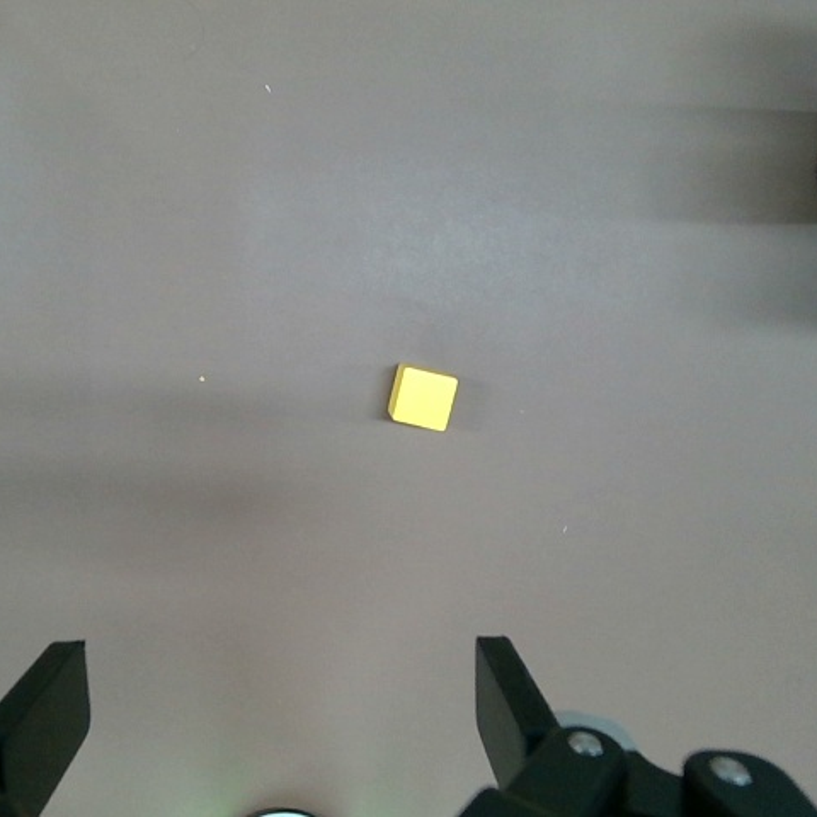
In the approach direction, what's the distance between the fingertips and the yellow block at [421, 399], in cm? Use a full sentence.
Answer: Ignoring sideways offset, the yellow block at [421, 399] is ahead of the fingertips along the gripper's axis by 43.6 centimeters.
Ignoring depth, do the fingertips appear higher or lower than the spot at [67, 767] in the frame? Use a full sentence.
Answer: In the frame, the fingertips appear higher than the spot at [67, 767].
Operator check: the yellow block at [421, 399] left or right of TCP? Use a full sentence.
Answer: The yellow block at [421, 399] is positioned to the gripper's right.
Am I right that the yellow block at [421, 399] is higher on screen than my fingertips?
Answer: Yes.
